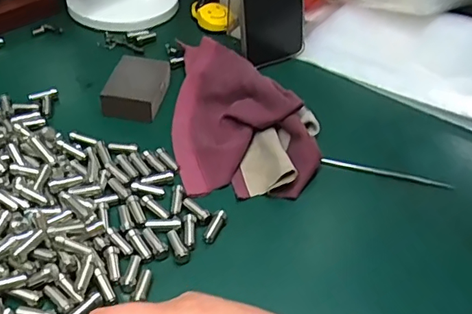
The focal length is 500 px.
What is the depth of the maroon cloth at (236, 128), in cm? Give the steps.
Edges: (205, 37), (205, 194)
Physical size: about 14.4 cm
Size in the image = 194 - 37 = 157 px
Depth = focal length * physical size / size in the image = 500 * 14.4 / 157 = 45.9 cm
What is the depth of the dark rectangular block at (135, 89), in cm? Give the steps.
Edges: (105, 83), (166, 93)
Physical size: about 5.8 cm
Size in the image = sqrt((166 - 105)^2 + (93 - 83)^2) = 62 px
Depth = focal length * physical size / size in the image = 500 * 5.8 / 62 = 46.8 cm
